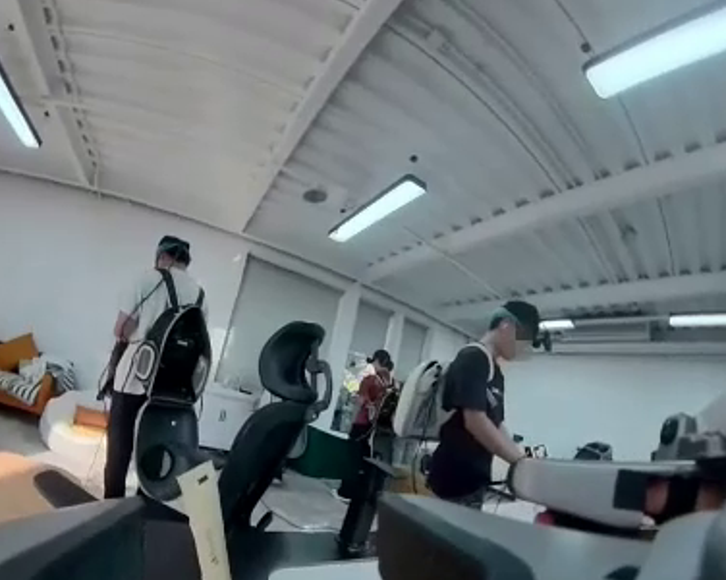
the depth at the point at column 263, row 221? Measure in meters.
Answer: 3.48
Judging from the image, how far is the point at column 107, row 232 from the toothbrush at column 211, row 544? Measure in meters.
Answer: 3.83
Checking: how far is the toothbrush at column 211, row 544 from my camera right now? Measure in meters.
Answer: 0.12
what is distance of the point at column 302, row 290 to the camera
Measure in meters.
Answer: 4.10
